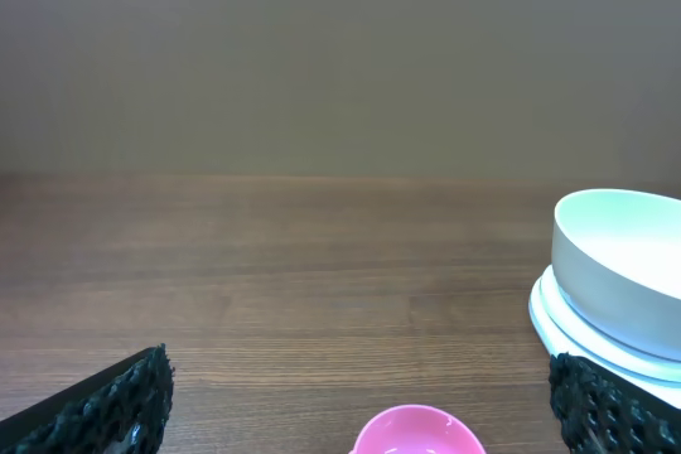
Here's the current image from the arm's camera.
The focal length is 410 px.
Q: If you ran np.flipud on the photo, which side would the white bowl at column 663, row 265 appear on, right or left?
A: Right.
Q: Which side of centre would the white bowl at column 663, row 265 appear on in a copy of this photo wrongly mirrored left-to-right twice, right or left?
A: Right.
